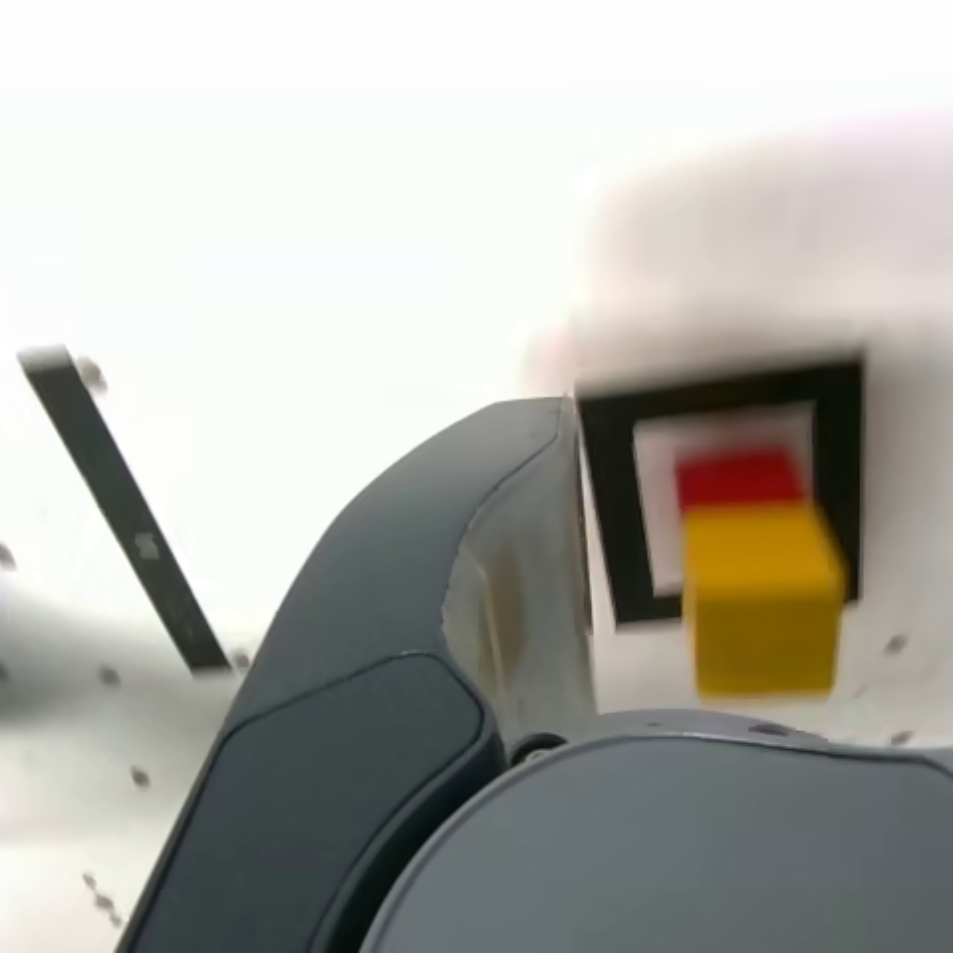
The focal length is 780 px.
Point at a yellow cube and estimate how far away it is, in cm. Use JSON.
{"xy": [765, 580], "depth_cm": 21.7}
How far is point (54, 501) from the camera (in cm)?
29.8
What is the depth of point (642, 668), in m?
0.33
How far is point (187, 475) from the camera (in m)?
0.29
